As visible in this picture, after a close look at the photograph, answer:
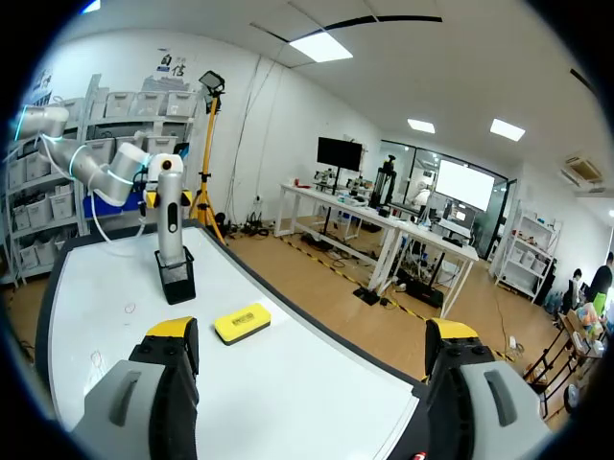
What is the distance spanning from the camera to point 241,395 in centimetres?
21.4

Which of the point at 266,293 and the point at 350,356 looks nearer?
the point at 350,356

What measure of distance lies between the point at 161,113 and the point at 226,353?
1981mm

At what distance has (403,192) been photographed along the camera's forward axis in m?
5.397

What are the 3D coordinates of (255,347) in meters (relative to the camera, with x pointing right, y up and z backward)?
(-0.100, -0.201, -0.310)

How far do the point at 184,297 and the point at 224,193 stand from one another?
2.466 meters

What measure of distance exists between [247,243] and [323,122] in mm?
2711

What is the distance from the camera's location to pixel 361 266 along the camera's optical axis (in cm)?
246.4

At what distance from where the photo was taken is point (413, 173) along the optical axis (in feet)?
16.721

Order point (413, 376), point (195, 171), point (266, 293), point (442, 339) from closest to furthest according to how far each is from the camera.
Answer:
1. point (442, 339)
2. point (266, 293)
3. point (413, 376)
4. point (195, 171)

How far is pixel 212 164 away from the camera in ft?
7.394

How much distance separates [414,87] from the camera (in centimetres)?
219.7

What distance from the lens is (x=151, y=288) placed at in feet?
1.157

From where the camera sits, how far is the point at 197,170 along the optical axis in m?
2.095

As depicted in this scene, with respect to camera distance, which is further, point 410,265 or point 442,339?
point 410,265

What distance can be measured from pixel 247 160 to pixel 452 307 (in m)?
3.268

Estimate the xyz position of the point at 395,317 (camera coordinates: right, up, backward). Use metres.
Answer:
(0.754, -0.751, -1.606)

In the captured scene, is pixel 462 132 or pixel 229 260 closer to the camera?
pixel 229 260

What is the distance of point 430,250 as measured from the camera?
3.188 meters

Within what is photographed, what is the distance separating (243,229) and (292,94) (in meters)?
2.297

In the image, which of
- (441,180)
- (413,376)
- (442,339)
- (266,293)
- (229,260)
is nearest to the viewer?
(442,339)

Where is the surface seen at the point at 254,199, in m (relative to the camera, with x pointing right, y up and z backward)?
(-0.877, 0.531, -2.981)

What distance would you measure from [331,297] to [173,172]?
1.698 m
